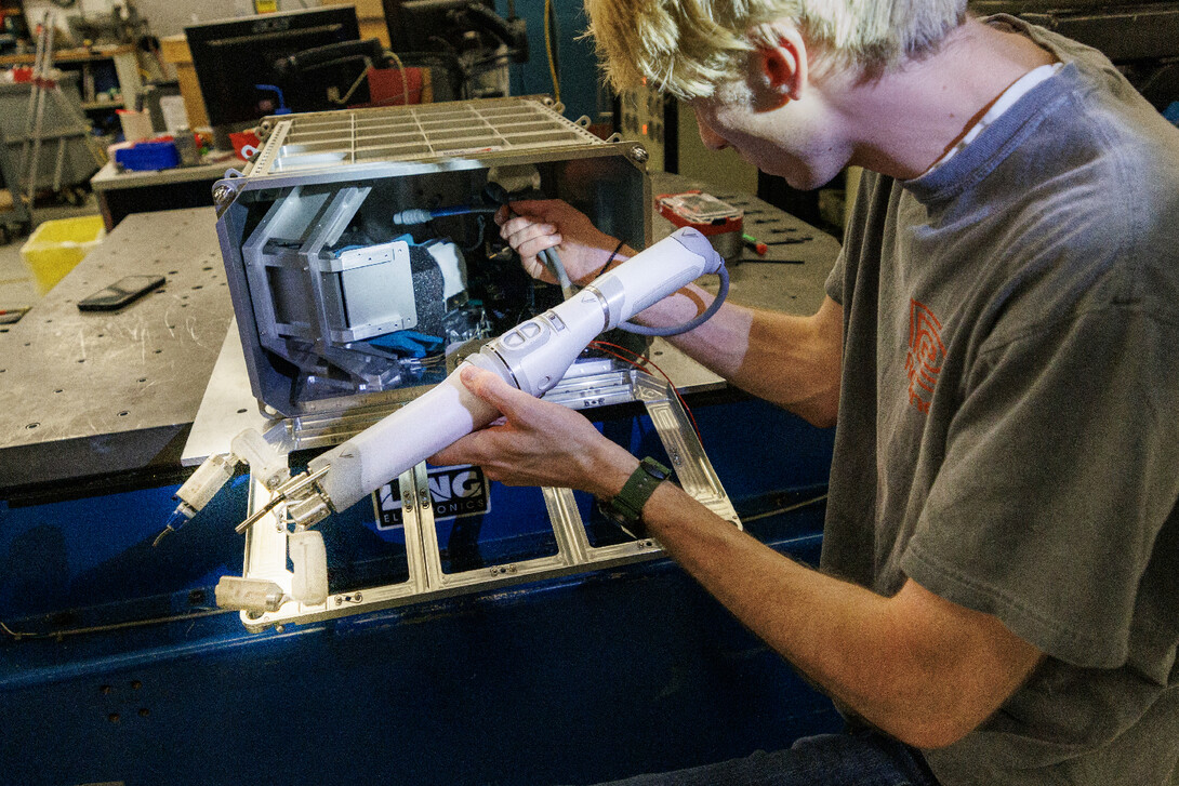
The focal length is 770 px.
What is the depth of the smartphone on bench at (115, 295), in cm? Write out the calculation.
Opposite edges: (85, 311), (158, 275)
Physical size ≈ 14.6 cm
Size in pixels = √((158 - 85)² + (311 - 275)²) = 81 px
Distance from the camera = focal length × physical size / size in pixels = 770 × 14.6 / 81 = 138.8 cm
